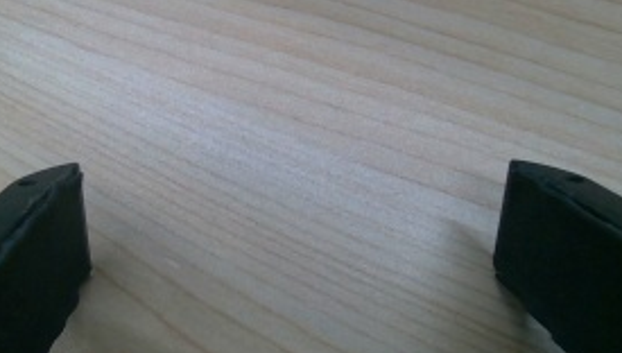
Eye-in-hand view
point-to-point distance the surface at (387, 71)–the surface at (555, 320)	7.6 centimetres.
depth of the surface at (82, 57)	12.8 centimetres.
depth to the surface at (340, 10)	14.4 centimetres.
